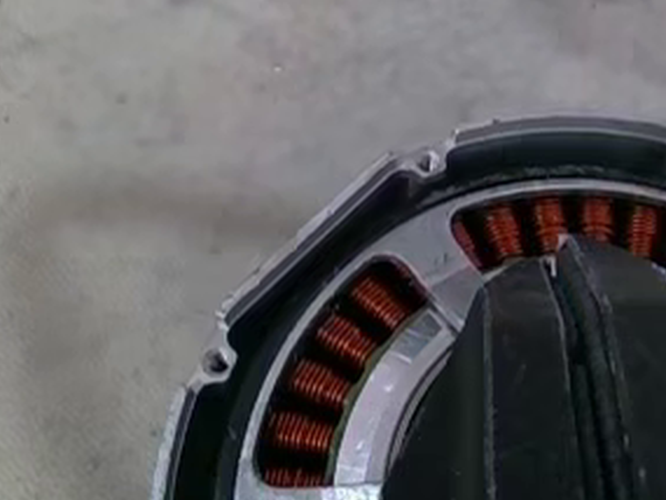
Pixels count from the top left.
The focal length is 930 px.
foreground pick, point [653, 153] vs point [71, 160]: Point [653, 153].
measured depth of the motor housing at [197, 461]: 4.1 inches.
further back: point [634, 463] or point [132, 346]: Point [132, 346].
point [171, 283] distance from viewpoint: 5.2 inches.
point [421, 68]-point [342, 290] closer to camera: Point [342, 290].
